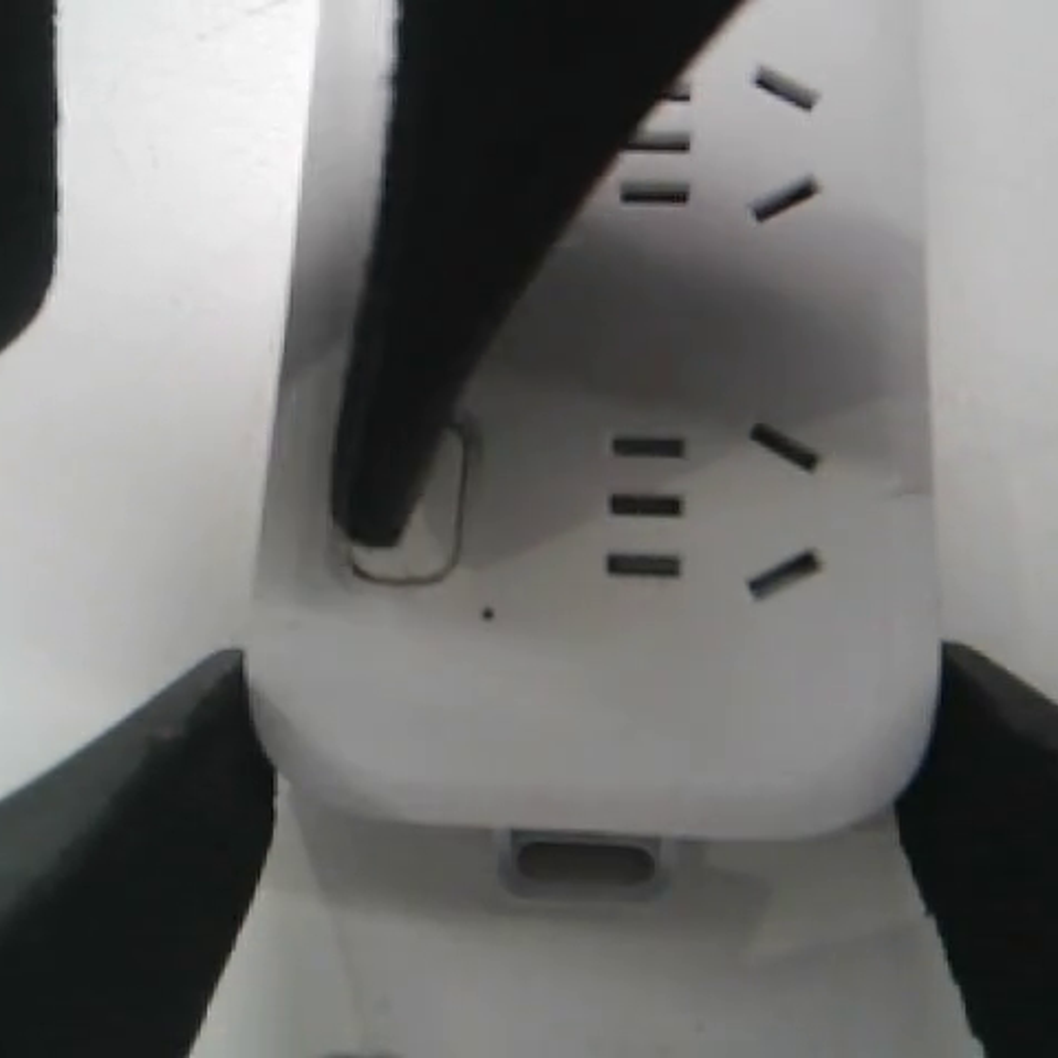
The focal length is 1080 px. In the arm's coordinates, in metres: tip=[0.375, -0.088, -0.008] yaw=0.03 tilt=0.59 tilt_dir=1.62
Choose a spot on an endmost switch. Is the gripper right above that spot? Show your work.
Endmost switch: pixel (444, 541)
Going straight down, the gripper lands at: (595, 769)
Offset right in the image ≈ -0.014 m
Offset up in the image ≈ 0.021 m
Image right, in the arm's axes = (cos(yaw), sin(yaw)) = (cos(0.03), sin(0.03)) = (1.000, 0.030)
Image up, in the arm's axes = (-sin(yaw), cos(yaw)) = (-0.030, 1.000)
Move = offset right × image right + offset up × image up = -0.014 × (1.000, 0.030) + 0.021 × (-0.030, 1.000) = (-0.015, 0.021) m
Goal = tip + move = (0.375, -0.088) + (-0.015, 0.021) = (0.360, -0.067) m
Distance to move = √((-0.015)² + 0.021²) = 0.026 m
Lined up (within 0.02 m)? 0.026 ≥ 0.02, so no
